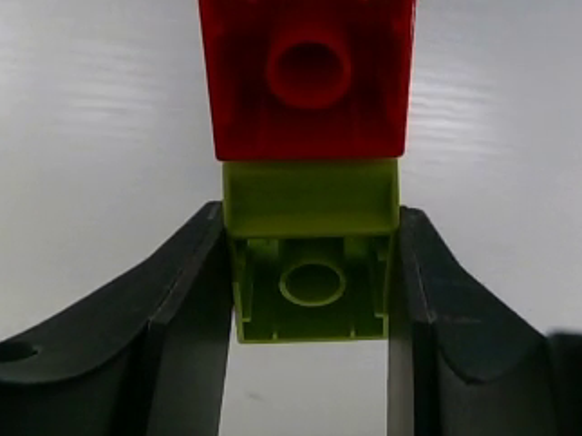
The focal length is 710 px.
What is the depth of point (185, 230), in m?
0.128
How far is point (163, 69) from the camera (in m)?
0.221
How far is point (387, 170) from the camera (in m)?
0.123
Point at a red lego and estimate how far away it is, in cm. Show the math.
Pixel: (306, 18)
Edges: (205, 50), (411, 47)
Span in pixels = sqrt((411 - 205)^2 + (50 - 47)^2) = 206 px
Actual span: about 3.1 cm
Depth = focal length * actual span / span in pixels = 710 * 3.1 / 206 = 10.7 cm
